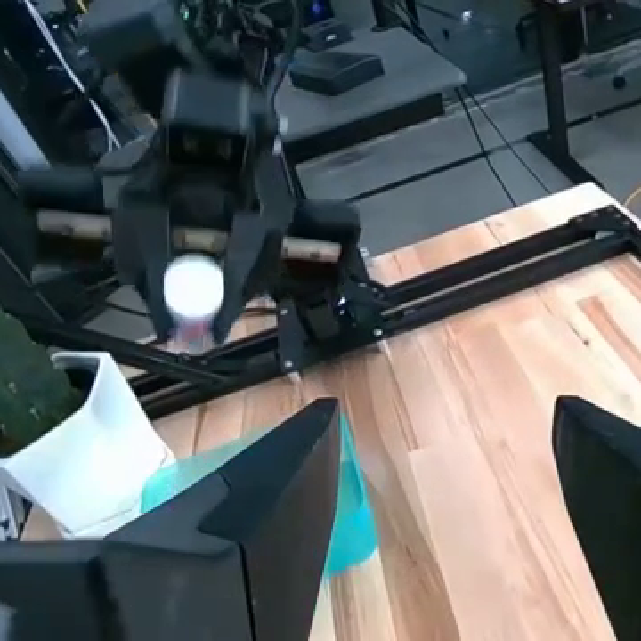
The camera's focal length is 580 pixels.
<question>Pushed sideways the short way to the frame's border, which border does the white cap at (193, 278) hit, left or right?</question>
<answer>left</answer>
<question>From the camera's view, if the gripper moved a little leftward, would the space between it and the white cap at (193, 278) get larger or smaller?</question>
<answer>smaller</answer>
